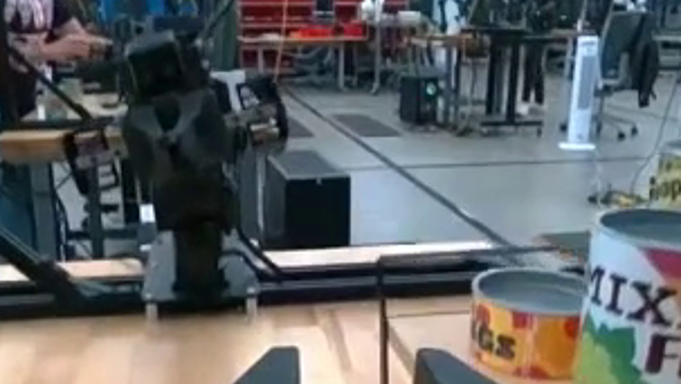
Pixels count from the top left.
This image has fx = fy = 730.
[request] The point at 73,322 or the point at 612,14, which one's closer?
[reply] The point at 73,322
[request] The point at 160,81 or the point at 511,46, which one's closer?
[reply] The point at 160,81
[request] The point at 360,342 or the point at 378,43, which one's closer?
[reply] The point at 360,342
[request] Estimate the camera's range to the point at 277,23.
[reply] 18.6 ft
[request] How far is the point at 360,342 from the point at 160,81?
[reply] 1.0 ft
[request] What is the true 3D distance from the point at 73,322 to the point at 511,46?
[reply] 17.5 ft
